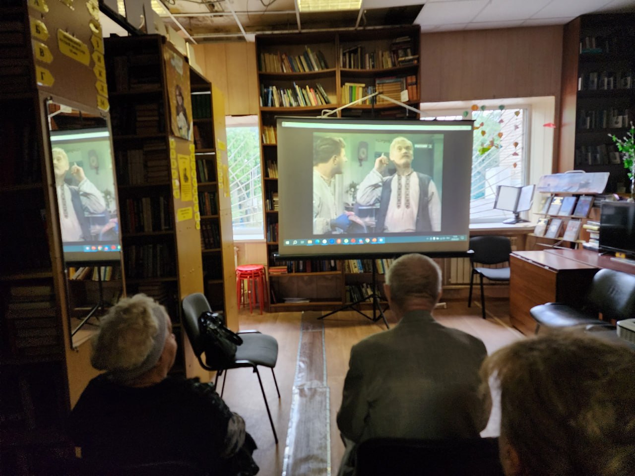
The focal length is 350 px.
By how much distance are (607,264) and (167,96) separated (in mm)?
3510

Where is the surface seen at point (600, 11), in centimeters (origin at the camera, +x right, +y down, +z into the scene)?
(297, -237, 368)

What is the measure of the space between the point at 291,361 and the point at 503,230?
9.49ft

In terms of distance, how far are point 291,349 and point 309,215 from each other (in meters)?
1.26

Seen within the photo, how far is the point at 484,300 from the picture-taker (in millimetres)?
4293

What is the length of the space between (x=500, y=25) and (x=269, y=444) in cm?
465

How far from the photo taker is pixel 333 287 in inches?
171

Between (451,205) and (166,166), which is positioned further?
(451,205)

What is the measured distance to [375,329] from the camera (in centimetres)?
357

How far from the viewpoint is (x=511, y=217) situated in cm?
457

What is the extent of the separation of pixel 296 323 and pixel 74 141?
2.76 meters

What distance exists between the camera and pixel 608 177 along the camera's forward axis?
3.89 metres

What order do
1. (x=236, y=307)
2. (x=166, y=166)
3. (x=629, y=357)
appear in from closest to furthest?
(x=629, y=357) < (x=166, y=166) < (x=236, y=307)

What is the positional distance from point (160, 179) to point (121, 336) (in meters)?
1.53

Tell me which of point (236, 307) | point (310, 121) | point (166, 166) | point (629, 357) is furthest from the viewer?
point (236, 307)

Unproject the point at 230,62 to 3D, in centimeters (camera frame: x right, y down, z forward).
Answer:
(-103, -206, 414)

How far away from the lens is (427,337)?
112 centimetres

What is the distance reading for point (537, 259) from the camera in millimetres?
3150

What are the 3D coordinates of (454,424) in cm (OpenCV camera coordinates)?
(40, 54, 103)

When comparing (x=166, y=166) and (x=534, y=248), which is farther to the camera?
(x=534, y=248)

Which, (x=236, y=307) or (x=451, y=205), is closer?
(x=451, y=205)

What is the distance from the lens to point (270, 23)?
3984 mm

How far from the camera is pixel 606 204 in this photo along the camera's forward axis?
3035 millimetres
